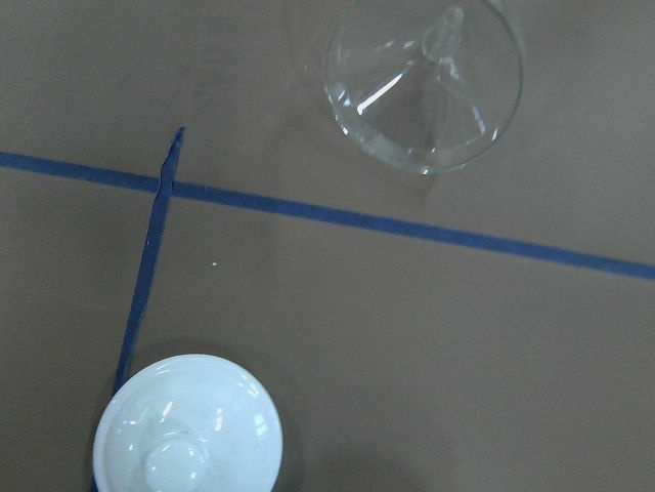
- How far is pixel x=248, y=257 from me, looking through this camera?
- 0.300 metres
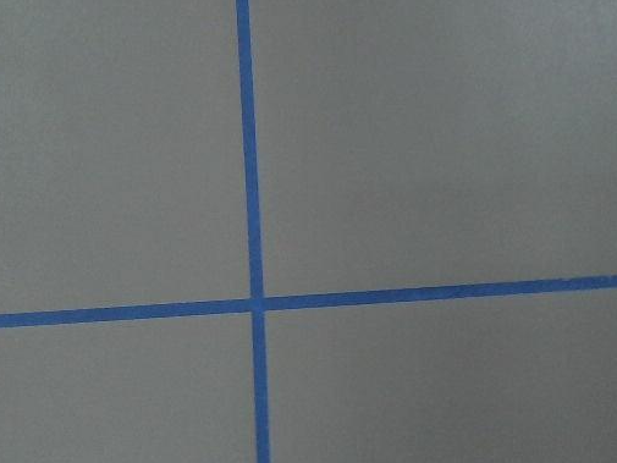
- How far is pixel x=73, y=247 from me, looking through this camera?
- 0.422 metres
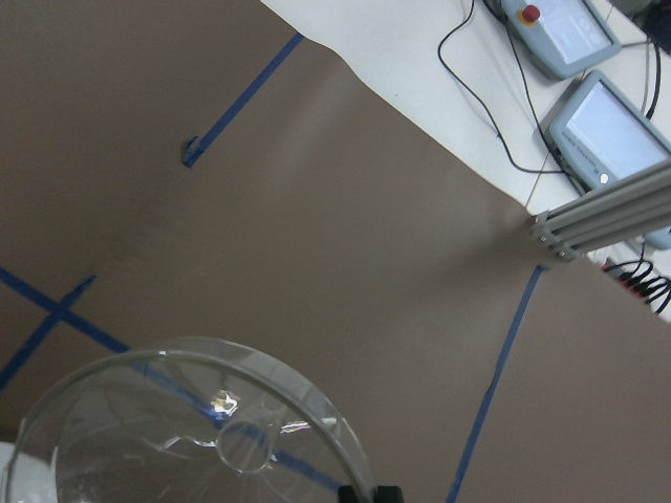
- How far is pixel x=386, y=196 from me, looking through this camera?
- 0.543 metres
